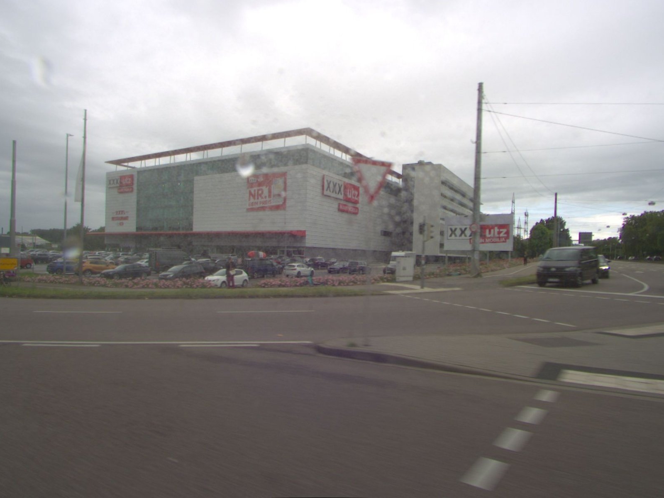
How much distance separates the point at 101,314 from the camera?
11577 mm

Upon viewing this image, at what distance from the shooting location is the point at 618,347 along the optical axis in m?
7.27

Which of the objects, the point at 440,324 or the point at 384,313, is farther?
the point at 384,313

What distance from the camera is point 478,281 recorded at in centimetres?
2364

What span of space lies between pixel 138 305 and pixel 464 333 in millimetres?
11275

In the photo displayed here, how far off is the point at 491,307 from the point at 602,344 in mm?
5802

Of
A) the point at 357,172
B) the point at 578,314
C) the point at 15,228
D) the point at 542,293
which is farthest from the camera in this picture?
the point at 15,228

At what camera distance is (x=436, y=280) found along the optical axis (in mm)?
24501

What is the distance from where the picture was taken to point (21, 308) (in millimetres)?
13122

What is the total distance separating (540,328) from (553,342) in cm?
181

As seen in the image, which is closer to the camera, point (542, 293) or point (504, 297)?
point (504, 297)

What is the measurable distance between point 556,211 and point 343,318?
2842 inches

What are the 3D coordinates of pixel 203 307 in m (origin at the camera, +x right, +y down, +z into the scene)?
(-4.32, 1.90, 13.53)

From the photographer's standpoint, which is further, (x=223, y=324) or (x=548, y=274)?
(x=548, y=274)

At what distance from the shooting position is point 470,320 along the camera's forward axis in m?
10.6

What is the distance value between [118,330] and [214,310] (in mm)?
3938

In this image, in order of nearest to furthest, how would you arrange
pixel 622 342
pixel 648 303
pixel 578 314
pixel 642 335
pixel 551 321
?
pixel 622 342
pixel 642 335
pixel 551 321
pixel 578 314
pixel 648 303

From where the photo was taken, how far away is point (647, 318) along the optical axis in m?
10.8

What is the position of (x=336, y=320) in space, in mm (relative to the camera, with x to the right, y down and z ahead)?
(105, 1762, 10388)

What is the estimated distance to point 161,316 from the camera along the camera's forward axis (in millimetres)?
11172

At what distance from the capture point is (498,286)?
22.0m

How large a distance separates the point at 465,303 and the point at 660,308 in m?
5.50

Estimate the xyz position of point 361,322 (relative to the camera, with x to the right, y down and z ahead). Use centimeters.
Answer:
(74, 176, 1022)
